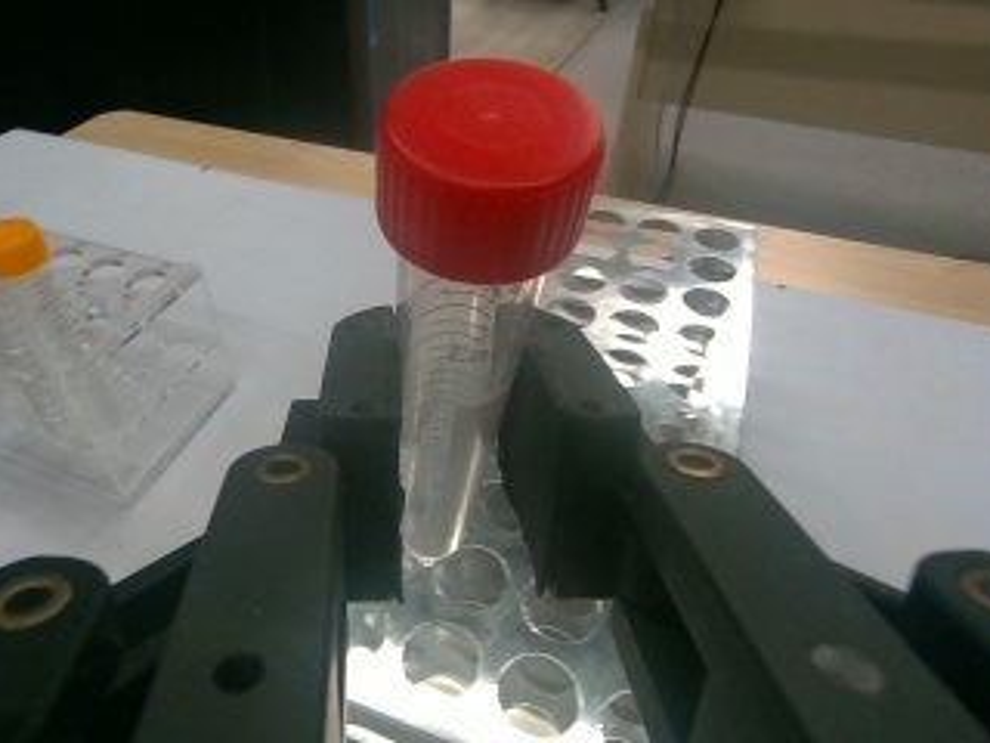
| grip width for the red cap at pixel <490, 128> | 1.8 cm |
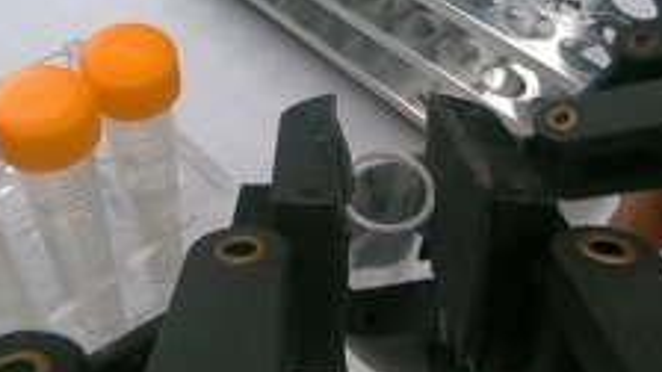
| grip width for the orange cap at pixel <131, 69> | 1.9 cm |
